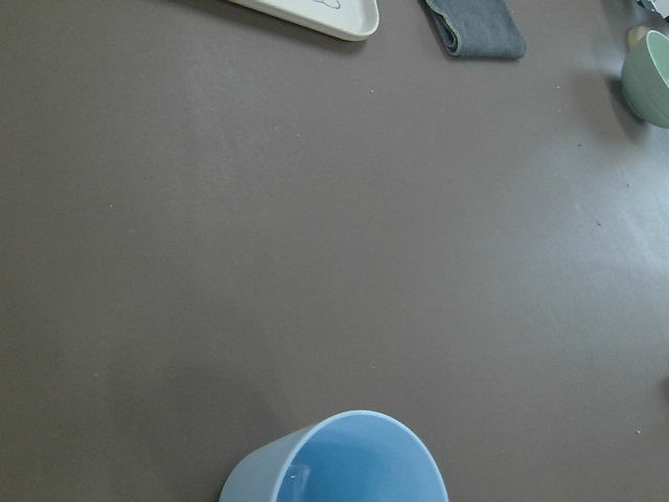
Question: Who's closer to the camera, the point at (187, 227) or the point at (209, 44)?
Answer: The point at (187, 227) is nearer.

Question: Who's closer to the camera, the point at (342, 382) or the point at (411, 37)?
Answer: The point at (342, 382) is nearer.

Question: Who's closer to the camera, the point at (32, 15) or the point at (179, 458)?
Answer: The point at (179, 458) is nearer.

